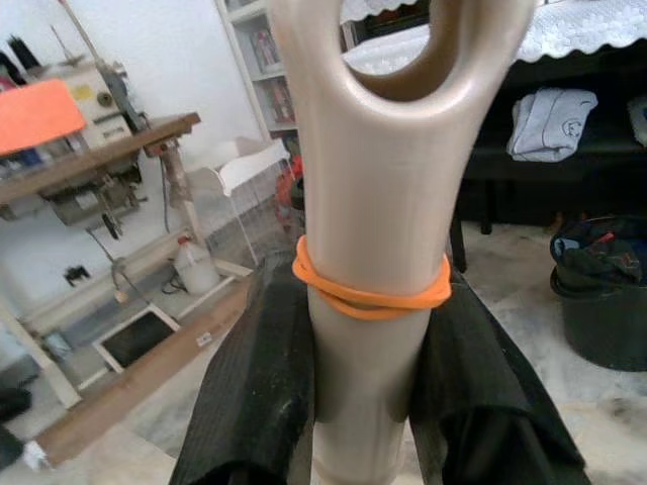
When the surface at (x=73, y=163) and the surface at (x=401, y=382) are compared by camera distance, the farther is the surface at (x=73, y=163).
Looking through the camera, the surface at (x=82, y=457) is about 1.126 m away.
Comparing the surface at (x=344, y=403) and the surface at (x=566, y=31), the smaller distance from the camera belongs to the surface at (x=344, y=403).
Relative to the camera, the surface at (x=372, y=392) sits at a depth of 0.072 m.
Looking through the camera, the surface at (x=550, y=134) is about 0.929 m away.
